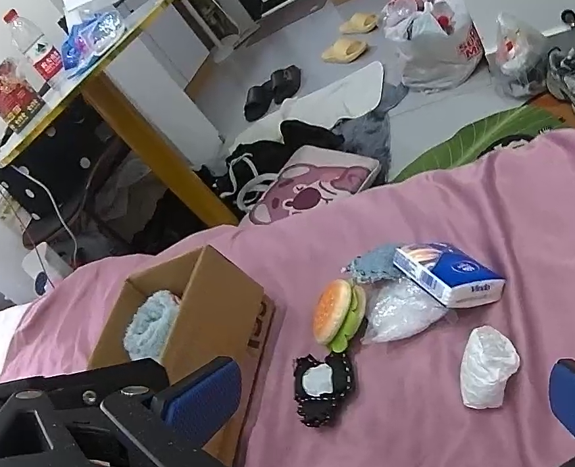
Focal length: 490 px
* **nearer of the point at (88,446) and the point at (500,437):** the point at (88,446)
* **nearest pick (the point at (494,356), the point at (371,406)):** the point at (494,356)
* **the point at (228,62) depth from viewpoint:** 284.6 cm
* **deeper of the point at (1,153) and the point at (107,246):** the point at (107,246)
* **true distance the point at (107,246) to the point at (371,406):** 131.7 cm
